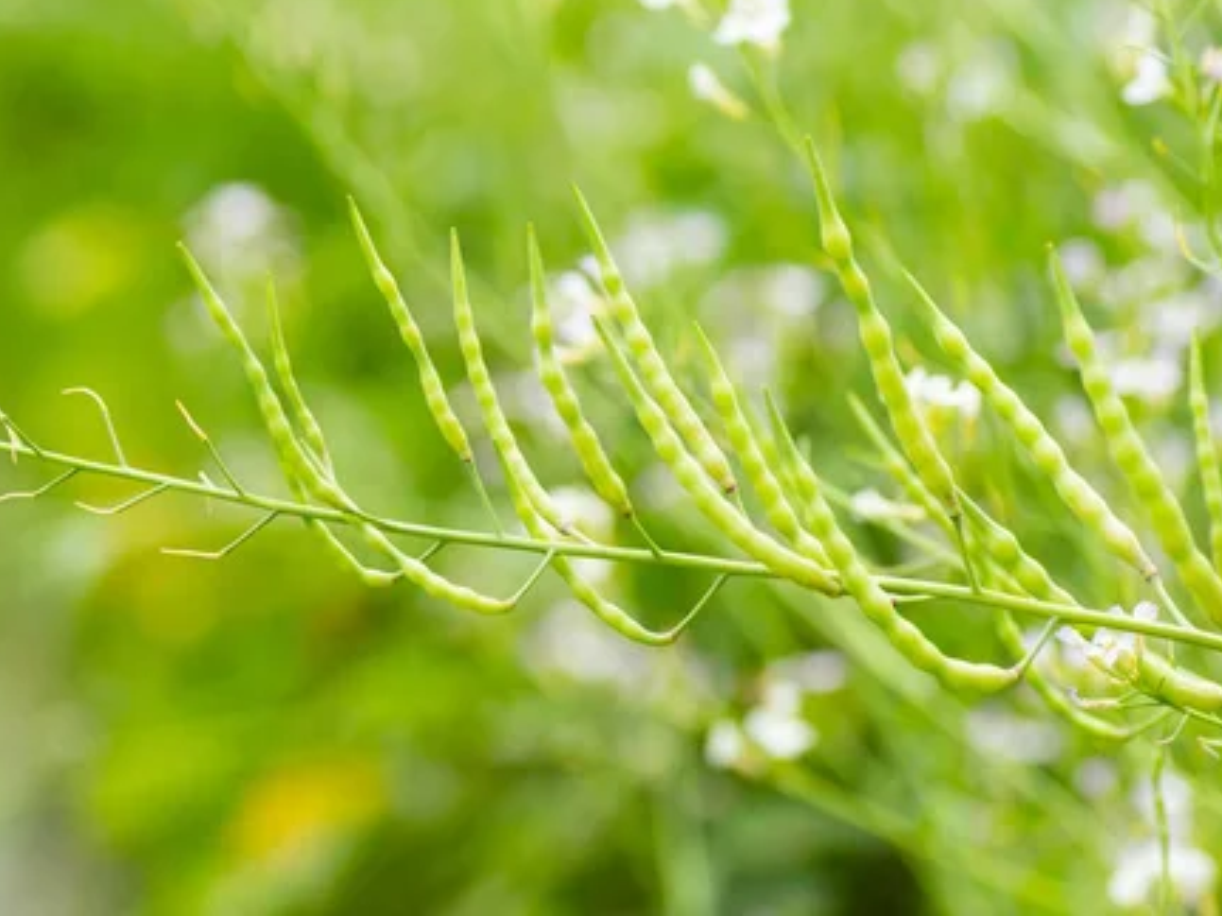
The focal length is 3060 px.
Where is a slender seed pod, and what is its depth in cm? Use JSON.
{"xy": [525, 477], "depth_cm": 38.1}
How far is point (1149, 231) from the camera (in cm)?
56.3
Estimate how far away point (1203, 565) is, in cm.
36.5
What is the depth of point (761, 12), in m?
0.49
